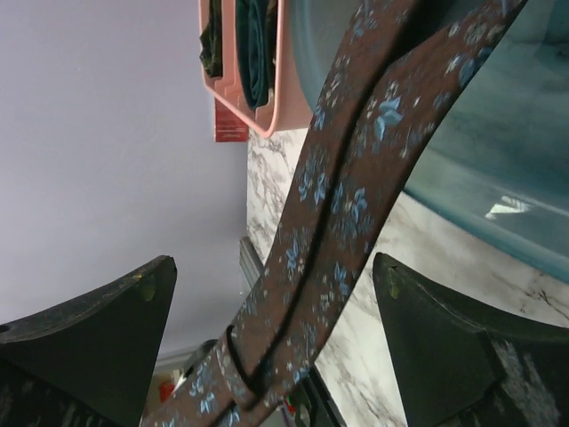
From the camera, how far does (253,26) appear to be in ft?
0.905

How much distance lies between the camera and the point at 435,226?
0.219 meters

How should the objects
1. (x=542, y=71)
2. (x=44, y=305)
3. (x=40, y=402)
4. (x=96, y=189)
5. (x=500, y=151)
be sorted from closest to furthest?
(x=40, y=402), (x=542, y=71), (x=500, y=151), (x=96, y=189), (x=44, y=305)

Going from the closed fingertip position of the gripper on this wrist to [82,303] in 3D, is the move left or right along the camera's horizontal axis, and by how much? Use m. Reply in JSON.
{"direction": "left", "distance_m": 0.048}

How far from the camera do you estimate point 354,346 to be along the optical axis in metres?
0.337

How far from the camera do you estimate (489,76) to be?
6.79 inches

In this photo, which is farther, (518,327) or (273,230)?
(273,230)

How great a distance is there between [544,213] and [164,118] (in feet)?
1.950

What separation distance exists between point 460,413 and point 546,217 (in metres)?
0.048

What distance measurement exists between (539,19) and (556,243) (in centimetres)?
12.3

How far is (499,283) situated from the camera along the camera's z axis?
181 millimetres

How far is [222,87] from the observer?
1.330 feet

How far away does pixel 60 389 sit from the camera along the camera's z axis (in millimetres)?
73

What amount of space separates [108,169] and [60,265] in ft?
0.699

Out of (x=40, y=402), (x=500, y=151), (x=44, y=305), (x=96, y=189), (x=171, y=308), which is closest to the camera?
(x=40, y=402)

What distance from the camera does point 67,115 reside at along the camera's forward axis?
535mm

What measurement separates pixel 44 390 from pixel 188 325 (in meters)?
0.804

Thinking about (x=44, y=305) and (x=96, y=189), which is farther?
(x=44, y=305)

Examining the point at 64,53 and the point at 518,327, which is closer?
the point at 518,327

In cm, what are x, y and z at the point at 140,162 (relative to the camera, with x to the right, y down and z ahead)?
(-25.5, -9.2, 60.5)

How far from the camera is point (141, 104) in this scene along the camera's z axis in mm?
564

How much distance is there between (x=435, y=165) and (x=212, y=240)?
65.7cm

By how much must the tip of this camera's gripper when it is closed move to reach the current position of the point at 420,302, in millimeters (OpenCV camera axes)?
(43, 4, -53)

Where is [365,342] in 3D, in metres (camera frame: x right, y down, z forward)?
(0.072, 0.115, 0.316)

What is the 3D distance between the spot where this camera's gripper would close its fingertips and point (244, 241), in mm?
590

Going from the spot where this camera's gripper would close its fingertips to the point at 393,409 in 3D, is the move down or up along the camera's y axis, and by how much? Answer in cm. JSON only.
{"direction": "down", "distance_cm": 14.1}

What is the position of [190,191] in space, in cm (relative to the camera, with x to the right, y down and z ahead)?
(-18.3, -4.5, 66.3)
